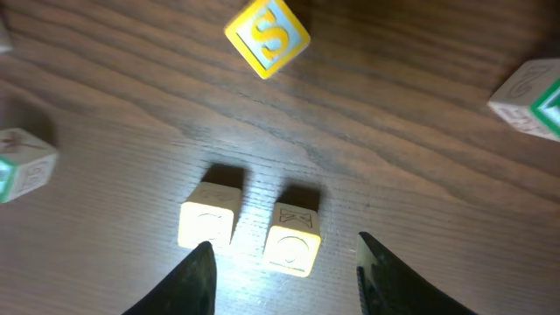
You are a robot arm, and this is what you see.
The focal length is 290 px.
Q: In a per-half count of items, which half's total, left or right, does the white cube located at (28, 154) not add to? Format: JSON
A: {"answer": "right"}
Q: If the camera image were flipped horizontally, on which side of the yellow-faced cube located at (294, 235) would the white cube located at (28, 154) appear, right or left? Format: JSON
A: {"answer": "right"}
